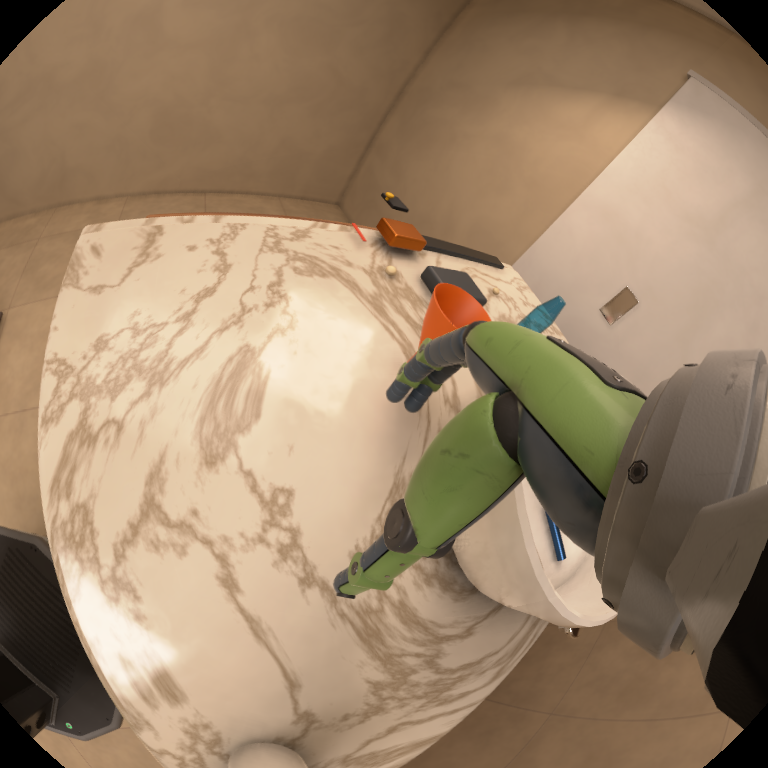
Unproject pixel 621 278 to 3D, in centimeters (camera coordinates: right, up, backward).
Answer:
(90.6, 40.2, -84.7)

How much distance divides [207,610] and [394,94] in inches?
104.92

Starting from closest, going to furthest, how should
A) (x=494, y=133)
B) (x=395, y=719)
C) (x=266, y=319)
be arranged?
(x=395, y=719) < (x=266, y=319) < (x=494, y=133)

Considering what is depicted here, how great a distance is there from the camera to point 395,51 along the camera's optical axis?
113.3 centimetres

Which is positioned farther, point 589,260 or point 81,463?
point 589,260

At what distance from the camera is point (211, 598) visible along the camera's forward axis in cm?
16.9

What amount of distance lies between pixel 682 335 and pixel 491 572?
114.1 cm

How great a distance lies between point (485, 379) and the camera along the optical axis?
0.314 ft

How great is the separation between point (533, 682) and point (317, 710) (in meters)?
1.048

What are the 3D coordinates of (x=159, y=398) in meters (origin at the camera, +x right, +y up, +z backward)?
(-0.212, -0.014, -0.229)

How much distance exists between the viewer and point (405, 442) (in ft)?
1.126

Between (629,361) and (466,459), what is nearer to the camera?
(466,459)

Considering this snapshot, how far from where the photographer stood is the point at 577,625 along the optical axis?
0.157 meters

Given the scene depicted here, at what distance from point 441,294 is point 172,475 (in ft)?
1.093

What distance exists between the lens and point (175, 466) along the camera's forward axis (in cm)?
21.0

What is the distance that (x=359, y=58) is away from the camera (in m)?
1.133

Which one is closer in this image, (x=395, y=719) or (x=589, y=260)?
(x=395, y=719)

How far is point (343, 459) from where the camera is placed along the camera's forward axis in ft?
0.969

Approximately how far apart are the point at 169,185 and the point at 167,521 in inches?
92.11

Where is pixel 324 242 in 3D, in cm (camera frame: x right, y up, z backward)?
(-10.3, 24.5, -47.6)

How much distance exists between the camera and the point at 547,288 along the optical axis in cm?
111.2

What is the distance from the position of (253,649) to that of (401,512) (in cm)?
21.0

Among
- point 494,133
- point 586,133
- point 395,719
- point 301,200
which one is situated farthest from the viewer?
point 301,200
